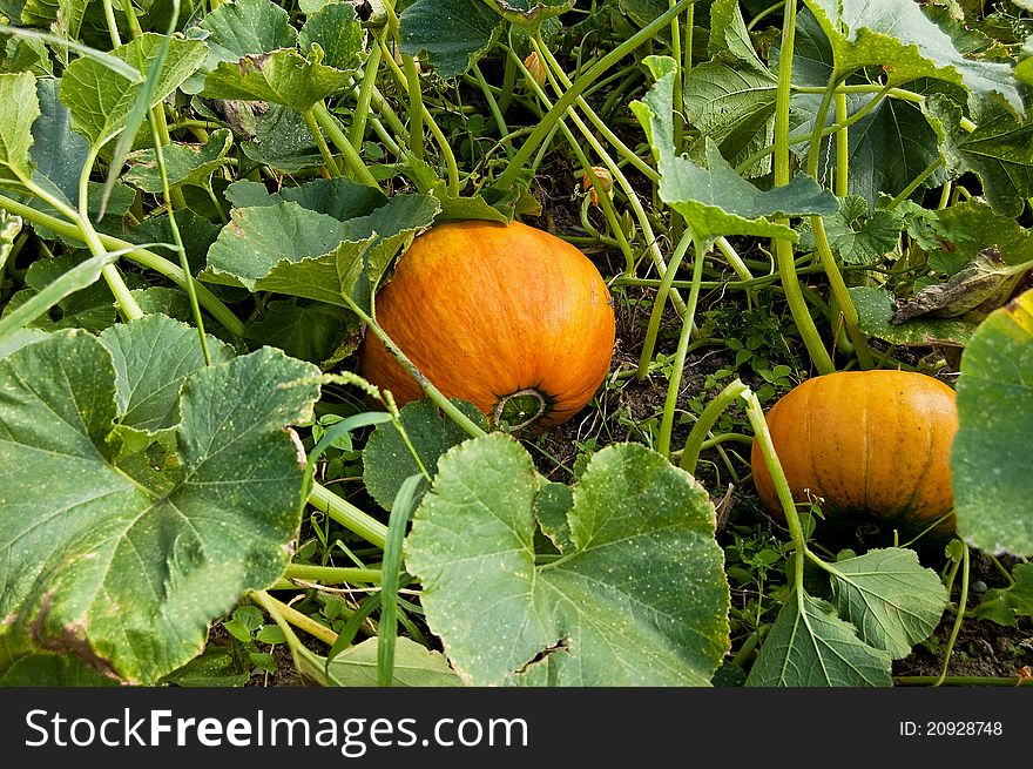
Question: Which is nearer in depth, the green stem @ (618,181) or the large orange pumpkin @ (495,322)?
Answer: The large orange pumpkin.

Question: Range to the large green leaf @ (580,593) in metres? Round it.
Answer: 1.3 metres, roughly.

Question: What's the depth of the spot at (643,506) in this frame in metres? Round it.
Answer: The spot at (643,506) sits about 1.3 metres away.

Question: Could you estimate how far the spot at (26,472) is from the camera in metres? Round it.
Answer: Its depth is about 1.3 metres.

Question: Compute the depth of the spot at (623,554) in camera coordinates. Report lengths in metres. Round it.
Answer: It's 1.3 metres away.

